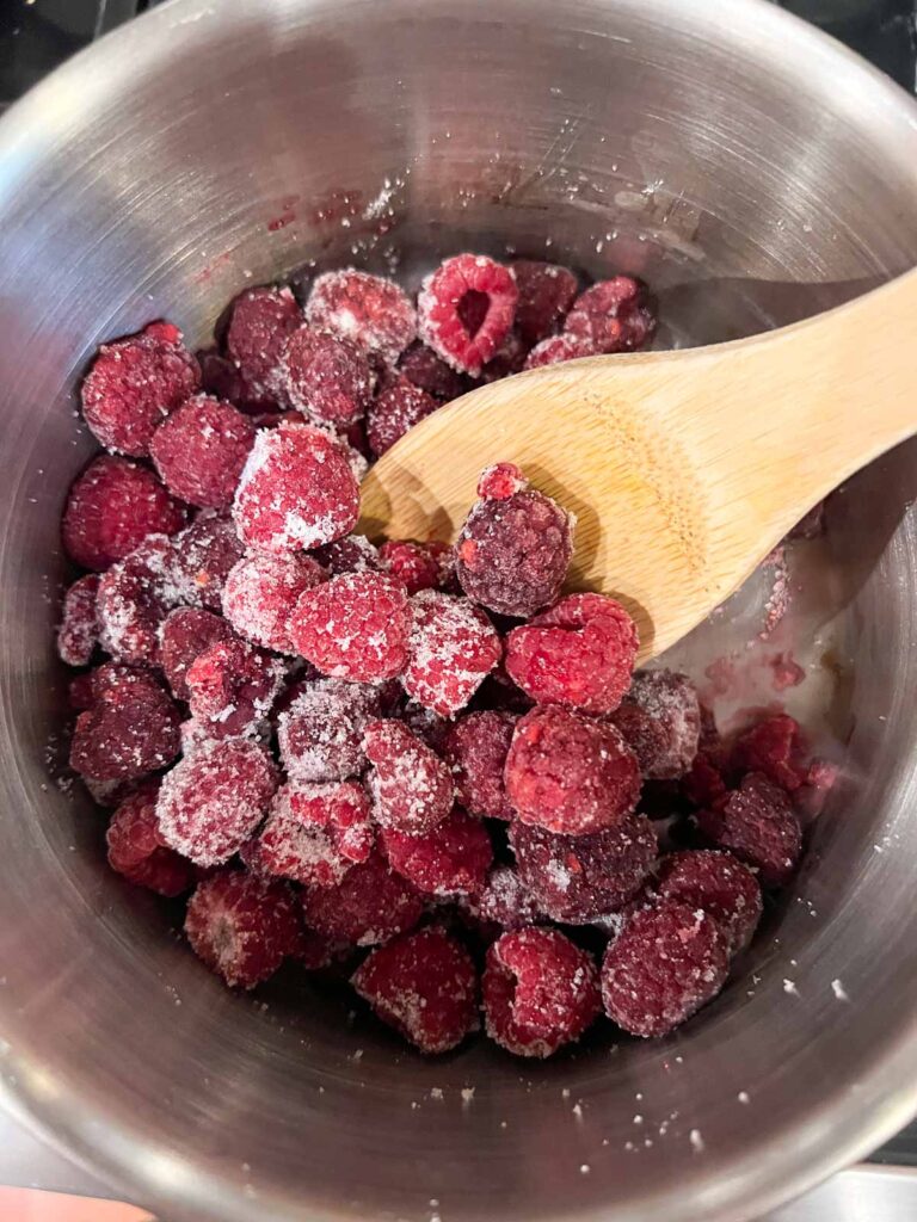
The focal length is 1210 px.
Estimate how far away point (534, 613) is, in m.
0.22
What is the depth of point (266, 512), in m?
0.22
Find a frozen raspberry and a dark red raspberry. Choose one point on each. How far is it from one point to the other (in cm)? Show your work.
Frozen raspberry: pixel (584, 868), depth ≈ 20.8 cm
Dark red raspberry: pixel (514, 553), depth ≈ 20.5 cm
Offset in the image plane ≈ 5.6 cm
Depth offset = 20.8 - 20.5 = 0.3 cm
Straight-line distance = √(offset in the image plane² + depth offset²) = √(5.6² + 0.3²) = 5.6 cm
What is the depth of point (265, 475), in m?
0.21
